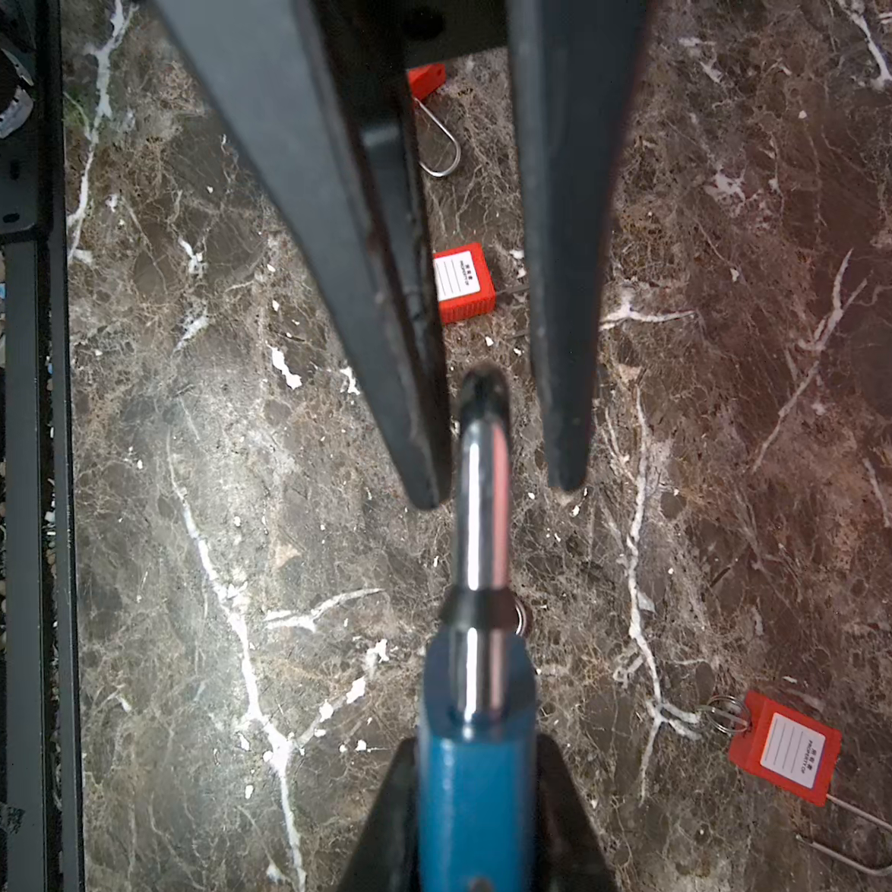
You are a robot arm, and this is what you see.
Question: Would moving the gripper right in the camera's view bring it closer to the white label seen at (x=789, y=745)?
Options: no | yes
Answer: yes

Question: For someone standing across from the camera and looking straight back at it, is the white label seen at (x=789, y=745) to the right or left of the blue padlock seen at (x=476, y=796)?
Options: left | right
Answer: left

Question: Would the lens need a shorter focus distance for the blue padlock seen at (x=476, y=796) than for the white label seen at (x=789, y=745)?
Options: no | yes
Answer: yes

